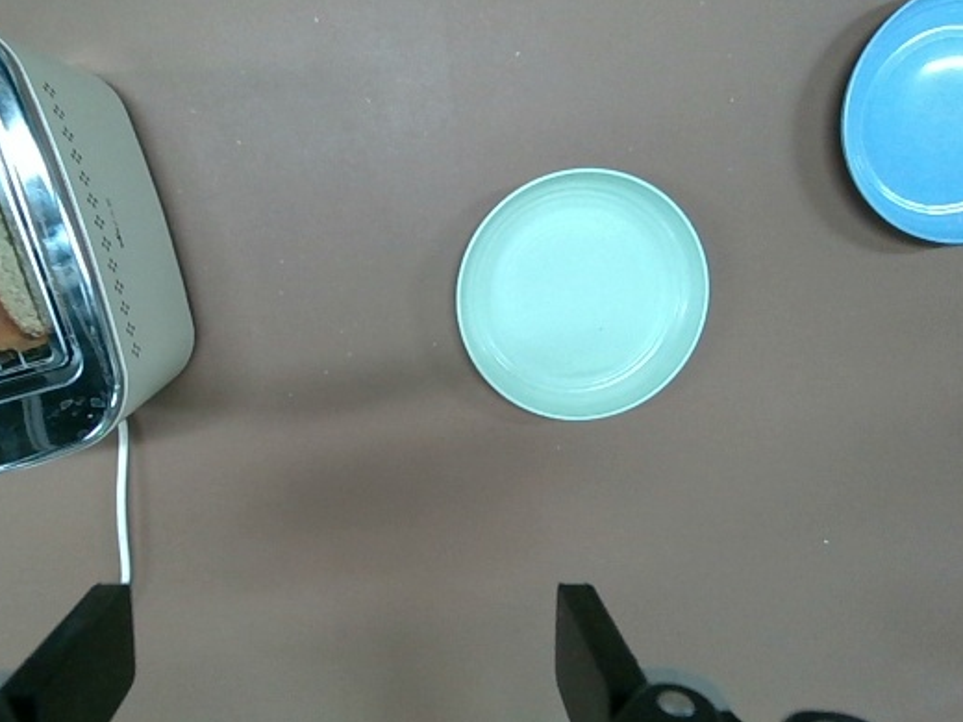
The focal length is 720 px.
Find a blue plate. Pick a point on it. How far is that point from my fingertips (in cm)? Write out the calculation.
Where the fingertips would meet: pixel (348, 597), depth ~ 16.4 cm
Blue plate: pixel (912, 100), depth ~ 55.3 cm
Forward = object depth - fingertip depth = 55.3 - 16.4 = 38.9 cm
Right of the fingertips ~ 41.4 cm
Down from the fingertips ~ -23.8 cm
Total distance = sqrt(forward**2 + right**2 + down**2) = sqrt(38.9**2 + 41.4**2 + (-23.8)**2) = 61.6 cm
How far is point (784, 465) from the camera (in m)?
0.613
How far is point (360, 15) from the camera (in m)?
0.546
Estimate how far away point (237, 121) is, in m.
0.558
